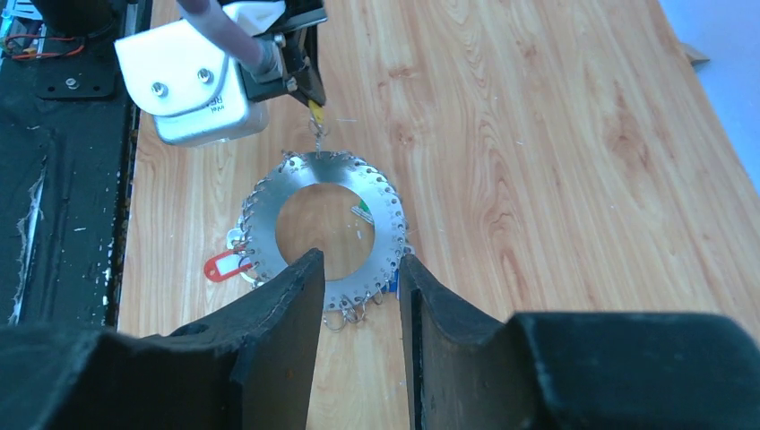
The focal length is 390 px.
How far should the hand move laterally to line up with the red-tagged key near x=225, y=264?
For the red-tagged key near x=225, y=264: 0.131 meters to the left.
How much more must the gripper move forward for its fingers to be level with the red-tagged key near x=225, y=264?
Close to 0.104 meters.
